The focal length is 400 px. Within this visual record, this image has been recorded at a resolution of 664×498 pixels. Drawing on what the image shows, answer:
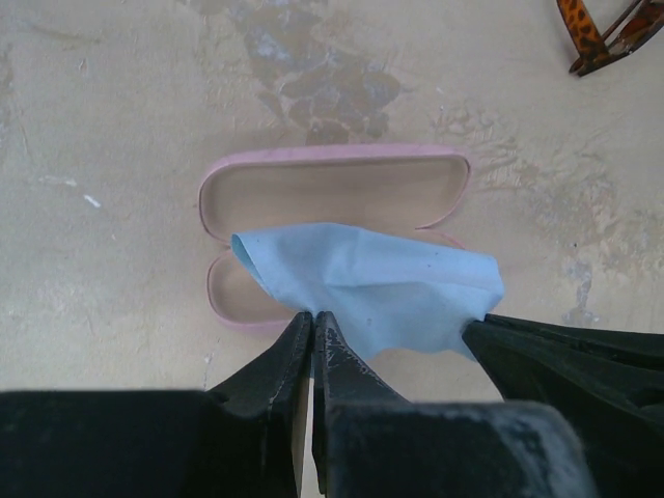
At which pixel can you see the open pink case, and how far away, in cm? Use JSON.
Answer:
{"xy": [332, 187], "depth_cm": 25.0}

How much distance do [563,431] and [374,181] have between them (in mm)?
226

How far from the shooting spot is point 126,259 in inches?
8.83

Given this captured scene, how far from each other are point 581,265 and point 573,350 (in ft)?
0.721

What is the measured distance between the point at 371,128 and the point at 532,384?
18.7cm

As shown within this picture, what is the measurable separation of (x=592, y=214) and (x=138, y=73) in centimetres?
34.4

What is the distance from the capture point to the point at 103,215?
221 millimetres

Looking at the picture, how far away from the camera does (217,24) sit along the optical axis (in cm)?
24.0

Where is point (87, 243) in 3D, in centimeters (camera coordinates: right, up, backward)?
(-13.6, 0.5, -21.9)

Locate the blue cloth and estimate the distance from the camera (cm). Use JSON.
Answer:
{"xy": [363, 275], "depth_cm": 16.4}

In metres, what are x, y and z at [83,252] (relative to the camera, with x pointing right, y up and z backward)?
(-0.138, 0.000, -0.218)

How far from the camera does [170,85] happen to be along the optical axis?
0.232 m

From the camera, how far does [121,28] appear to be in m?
0.225

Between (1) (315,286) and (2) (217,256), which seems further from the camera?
(2) (217,256)

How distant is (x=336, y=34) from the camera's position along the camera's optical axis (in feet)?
0.862

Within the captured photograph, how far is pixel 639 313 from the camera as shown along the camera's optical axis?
0.341m

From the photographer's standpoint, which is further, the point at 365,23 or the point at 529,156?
the point at 529,156

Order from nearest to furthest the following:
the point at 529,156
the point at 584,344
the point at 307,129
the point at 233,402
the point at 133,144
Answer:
the point at 233,402, the point at 584,344, the point at 133,144, the point at 307,129, the point at 529,156

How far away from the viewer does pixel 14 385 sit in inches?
8.18
